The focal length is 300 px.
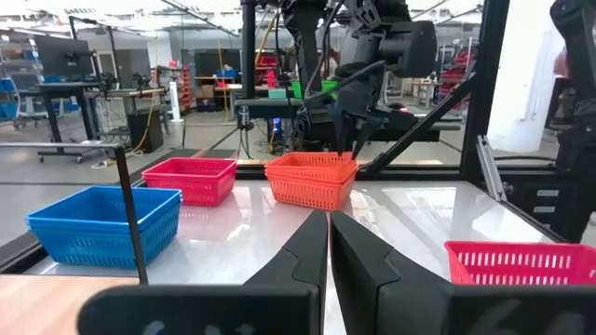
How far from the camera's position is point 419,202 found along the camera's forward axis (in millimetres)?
575

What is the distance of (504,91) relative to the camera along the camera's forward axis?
336.9 cm

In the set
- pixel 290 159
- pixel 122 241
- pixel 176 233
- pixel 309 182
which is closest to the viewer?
pixel 122 241

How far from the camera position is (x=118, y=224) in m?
0.346

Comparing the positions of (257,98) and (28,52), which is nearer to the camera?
(257,98)

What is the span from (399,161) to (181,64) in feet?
12.866

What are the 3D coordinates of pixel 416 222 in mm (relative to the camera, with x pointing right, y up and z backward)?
(192, -87, -499)

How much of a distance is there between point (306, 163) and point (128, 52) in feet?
13.282

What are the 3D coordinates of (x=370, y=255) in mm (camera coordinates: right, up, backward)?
(16, -20, -70)

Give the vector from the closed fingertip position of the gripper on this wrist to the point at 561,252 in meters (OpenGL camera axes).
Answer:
(0.271, -0.070, -0.212)

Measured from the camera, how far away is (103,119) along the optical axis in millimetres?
3662

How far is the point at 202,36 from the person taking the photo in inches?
153.50

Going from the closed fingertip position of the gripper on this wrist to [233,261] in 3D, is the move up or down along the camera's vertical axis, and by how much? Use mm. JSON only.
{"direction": "down", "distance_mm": 102}

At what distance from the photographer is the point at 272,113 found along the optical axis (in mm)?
1080

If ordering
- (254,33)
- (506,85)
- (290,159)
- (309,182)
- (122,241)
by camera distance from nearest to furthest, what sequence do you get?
(122,241), (309,182), (290,159), (254,33), (506,85)

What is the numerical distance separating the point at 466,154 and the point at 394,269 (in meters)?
0.702

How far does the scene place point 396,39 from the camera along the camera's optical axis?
42.6 centimetres

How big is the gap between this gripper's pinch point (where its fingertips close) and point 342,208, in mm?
449

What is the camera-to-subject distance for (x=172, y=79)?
3881mm

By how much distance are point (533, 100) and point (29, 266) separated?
4.272m

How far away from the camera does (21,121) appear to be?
360.5 cm

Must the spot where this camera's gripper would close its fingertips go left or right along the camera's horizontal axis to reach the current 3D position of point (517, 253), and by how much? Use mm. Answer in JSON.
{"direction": "right", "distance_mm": 229}

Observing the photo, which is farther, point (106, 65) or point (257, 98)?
point (106, 65)

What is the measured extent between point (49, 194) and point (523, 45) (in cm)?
485.3

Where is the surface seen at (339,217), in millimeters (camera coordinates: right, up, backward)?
(12, -15, -96)

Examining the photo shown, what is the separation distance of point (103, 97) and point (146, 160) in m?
0.953

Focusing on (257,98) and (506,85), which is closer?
(257,98)
